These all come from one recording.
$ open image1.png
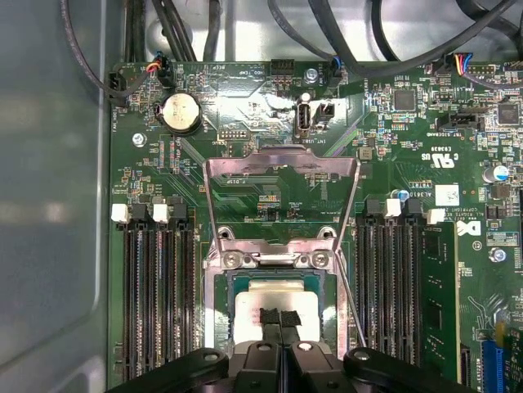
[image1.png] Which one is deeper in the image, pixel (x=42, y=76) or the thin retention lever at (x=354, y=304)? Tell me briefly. The thin retention lever at (x=354, y=304) lies farther out.
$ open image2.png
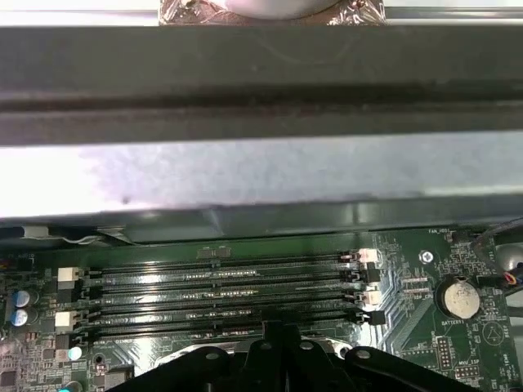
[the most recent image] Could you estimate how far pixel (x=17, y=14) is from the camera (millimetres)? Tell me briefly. Estimated at 211 mm.
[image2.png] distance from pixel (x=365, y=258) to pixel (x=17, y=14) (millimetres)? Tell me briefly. Roughly 267 mm in a straight line.
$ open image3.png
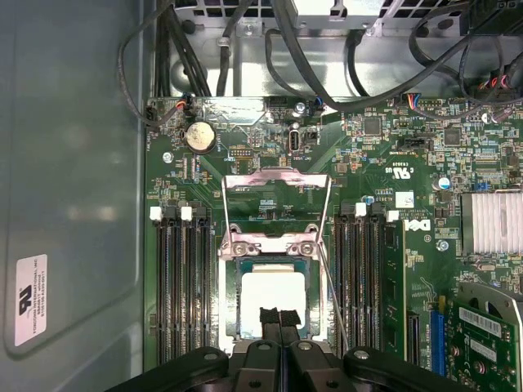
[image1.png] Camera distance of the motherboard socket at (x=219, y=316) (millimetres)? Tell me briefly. Estimated at 173 mm.
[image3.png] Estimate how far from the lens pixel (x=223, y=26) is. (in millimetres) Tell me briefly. Pixel (x=223, y=26) sits about 252 mm away.
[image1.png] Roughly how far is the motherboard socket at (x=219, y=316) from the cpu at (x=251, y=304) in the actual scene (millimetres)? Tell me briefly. My estimate is 21 mm.
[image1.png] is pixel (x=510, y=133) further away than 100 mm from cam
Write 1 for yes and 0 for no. 1
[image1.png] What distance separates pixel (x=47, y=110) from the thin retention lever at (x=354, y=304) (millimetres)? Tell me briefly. I'd say 171 mm.
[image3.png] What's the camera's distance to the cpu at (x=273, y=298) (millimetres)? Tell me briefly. Close to 219 mm.
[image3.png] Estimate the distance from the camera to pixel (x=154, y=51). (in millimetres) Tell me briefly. Estimated at 251 mm.
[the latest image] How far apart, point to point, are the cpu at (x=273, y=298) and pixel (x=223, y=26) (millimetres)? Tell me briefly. approx 209 mm
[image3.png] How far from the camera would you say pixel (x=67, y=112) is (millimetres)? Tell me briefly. 143 mm.
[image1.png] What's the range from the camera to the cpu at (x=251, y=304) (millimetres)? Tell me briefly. I'd estimate 166 mm.
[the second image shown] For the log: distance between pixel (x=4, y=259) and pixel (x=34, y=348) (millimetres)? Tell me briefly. Straight line: 49 mm.
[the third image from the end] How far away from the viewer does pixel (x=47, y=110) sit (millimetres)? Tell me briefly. Somewhere near 130 mm.
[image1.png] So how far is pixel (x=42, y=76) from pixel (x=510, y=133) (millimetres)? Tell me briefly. They're about 233 mm apart.
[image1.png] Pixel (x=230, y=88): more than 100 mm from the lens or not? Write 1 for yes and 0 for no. 1
